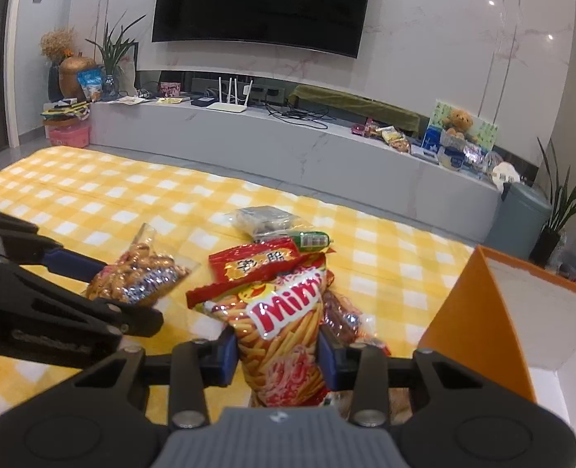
1. How far away does the peanut bag at pixel <135, 276> sit from the point where this was shot? Give it in inches. Just the number.
6.3
2. How far away does the open orange box at pixel <486, 309> sit from the point where this was shot? Give it in inches. Just the number.
6.3
3. How far away does the green-wrapped stick at pixel <311, 240> sit from the point where this was shot? Give it in inches. Just the number.
13.2
4. How far away does the point at <195, 135> sit from the point where this was shot? Give it in inches. Just the number.
60.3
5. How far away does the grey TV bench at pixel <285, 143> sit from the point where this was shot? Give it in inches. Just the number.
56.3
6. How far away does the grey-green packet at pixel <261, 221> sit from the point where this was shot? Give it in inches. Just the number.
13.0
7. Work out how far the point at <173, 152> is from the camera's viewpoint. Give it in inches. Just the number.
63.7
8. From where this photo was taken, how far away is the point at <406, 347>? Give it in inches. Just the number.
9.8
